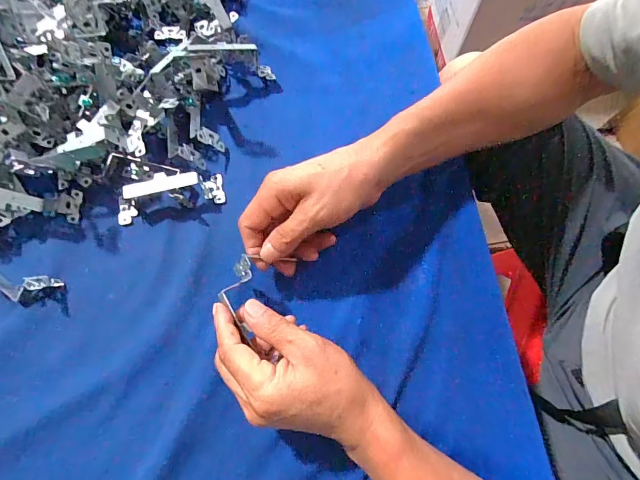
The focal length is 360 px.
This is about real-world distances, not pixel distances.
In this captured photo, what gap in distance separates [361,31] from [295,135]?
0.159m

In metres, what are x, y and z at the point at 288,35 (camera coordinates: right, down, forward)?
(-0.038, -0.242, 0.429)

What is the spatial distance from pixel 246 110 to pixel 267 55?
0.073 m

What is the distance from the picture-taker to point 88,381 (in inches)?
12.40

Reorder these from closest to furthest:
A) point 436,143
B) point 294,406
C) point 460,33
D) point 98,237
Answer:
point 294,406
point 436,143
point 98,237
point 460,33

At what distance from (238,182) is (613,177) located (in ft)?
1.311

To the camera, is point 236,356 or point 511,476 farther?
point 511,476

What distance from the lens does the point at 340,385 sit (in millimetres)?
258

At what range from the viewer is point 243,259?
0.309m

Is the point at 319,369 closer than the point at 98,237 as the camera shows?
Yes

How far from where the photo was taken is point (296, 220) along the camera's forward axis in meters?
0.291

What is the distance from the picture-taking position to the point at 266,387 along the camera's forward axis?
0.245 meters

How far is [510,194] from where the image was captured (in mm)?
447

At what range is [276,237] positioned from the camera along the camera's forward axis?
30.2cm

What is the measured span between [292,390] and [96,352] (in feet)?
0.640

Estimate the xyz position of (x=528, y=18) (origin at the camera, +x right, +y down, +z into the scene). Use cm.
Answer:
(50.9, -54.1, 88.4)

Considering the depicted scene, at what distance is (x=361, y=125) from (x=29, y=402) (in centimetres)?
42.0

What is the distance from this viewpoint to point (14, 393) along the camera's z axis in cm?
31.3

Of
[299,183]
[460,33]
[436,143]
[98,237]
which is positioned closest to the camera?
[299,183]

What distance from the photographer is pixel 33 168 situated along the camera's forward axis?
1.003 feet

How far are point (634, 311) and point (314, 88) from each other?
372mm

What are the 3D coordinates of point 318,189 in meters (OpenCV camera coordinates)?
(-0.001, -0.040, 0.283)
